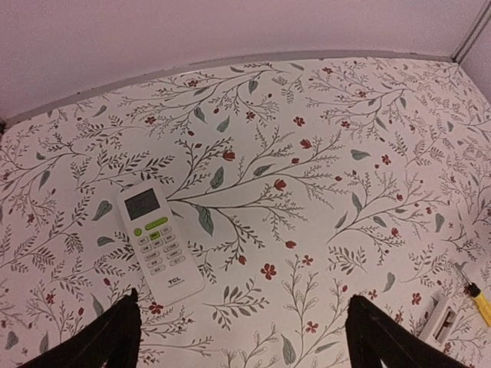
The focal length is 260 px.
Does the gripper lie to the left of the remote control?
No.
Quick check: is the display left or right of the hand in the frame?
left
To put the display at the remote control, which way in the frame must it move? Answer with up or down.
down
